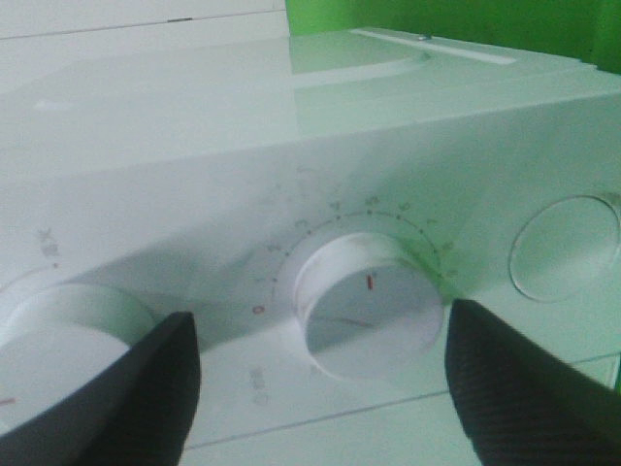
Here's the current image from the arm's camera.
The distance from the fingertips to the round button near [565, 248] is 8 centimetres.
